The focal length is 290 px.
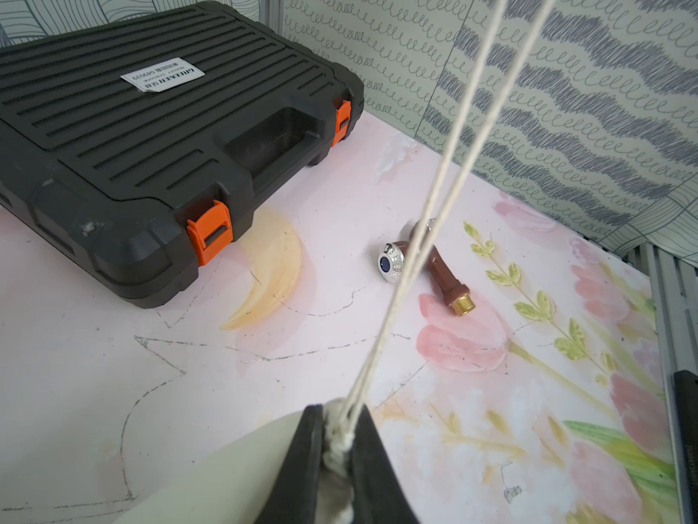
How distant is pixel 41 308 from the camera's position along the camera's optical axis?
220 millimetres

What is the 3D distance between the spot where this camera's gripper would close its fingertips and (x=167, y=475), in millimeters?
170

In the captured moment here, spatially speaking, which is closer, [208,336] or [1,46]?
[208,336]

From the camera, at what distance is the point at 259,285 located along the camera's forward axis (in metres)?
0.278

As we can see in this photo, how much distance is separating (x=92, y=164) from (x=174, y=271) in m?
0.095

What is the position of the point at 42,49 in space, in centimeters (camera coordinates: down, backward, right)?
(-19.3, -26.4, -29.7)

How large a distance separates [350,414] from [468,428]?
0.208 m

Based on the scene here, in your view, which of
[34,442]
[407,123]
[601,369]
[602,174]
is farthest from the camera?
[407,123]

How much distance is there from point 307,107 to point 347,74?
0.315 feet

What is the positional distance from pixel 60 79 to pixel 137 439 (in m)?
0.297

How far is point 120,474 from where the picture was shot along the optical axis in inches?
7.25

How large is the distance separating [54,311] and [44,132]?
0.431ft

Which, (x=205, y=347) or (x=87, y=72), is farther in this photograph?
(x=87, y=72)

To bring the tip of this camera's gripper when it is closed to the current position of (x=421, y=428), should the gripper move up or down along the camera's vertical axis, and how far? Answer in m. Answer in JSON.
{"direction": "down", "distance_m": 0.080}

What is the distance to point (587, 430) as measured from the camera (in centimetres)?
28.4

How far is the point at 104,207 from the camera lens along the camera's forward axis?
19.1 cm

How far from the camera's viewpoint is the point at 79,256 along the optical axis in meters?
0.196

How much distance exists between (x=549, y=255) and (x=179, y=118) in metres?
0.463

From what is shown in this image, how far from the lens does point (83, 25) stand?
0.322 m

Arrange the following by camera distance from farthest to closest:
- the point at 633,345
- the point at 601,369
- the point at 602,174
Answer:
1. the point at 602,174
2. the point at 633,345
3. the point at 601,369

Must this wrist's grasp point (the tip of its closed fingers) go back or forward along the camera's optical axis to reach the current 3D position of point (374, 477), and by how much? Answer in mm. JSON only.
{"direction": "back", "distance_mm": 30}

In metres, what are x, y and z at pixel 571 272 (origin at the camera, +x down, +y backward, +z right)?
(0.012, -0.400, 0.290)

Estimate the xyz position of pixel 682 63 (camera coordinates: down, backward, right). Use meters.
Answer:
(-0.213, -0.350, 0.381)

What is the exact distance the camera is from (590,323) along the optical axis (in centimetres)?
35.7

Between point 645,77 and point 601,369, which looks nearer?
point 601,369

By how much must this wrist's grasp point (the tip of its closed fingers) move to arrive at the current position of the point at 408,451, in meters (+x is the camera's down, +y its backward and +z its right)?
(0.090, -0.139, 0.051)

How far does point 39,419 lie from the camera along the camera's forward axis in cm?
18.7
